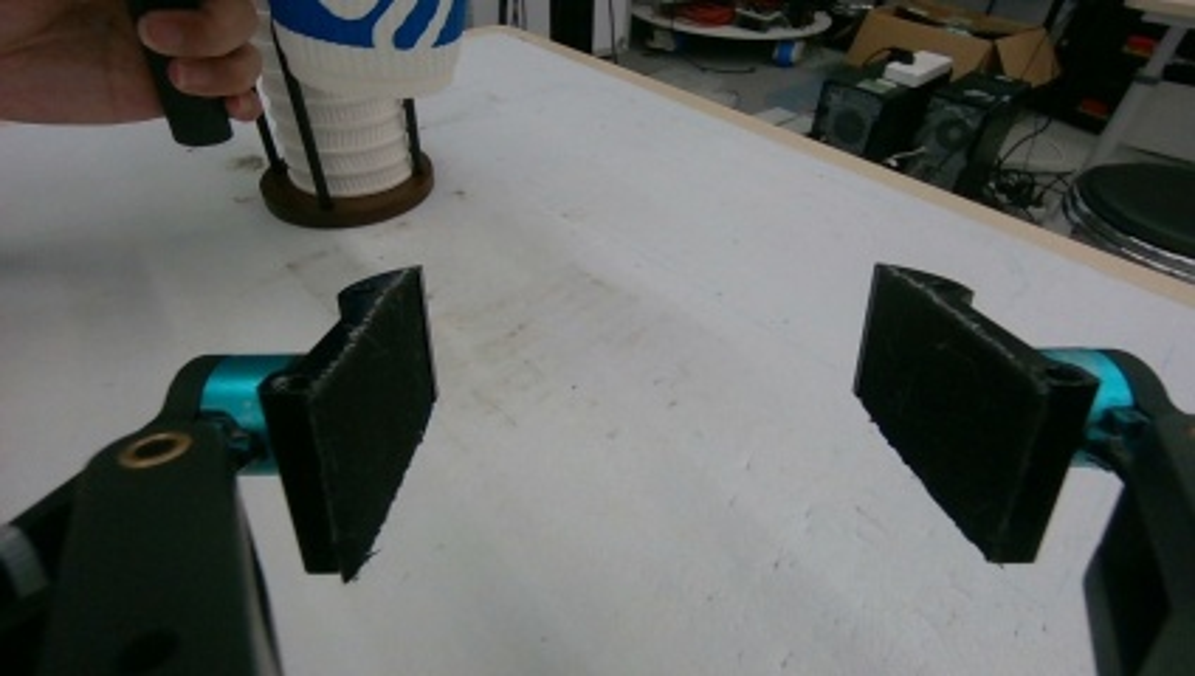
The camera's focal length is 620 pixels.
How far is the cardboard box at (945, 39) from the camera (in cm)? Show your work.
Actual size ≈ 69.8 cm
Edge pixels: (861, 30), (1051, 52)
Size in the image = √((1051 - 861)² + (52 - 30)²) = 191 px
Depth = focal length × actual size / size in the image = 620 × 69.8 / 191 = 226.6 cm
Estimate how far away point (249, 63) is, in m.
0.255
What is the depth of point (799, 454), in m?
0.251
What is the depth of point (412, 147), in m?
0.393
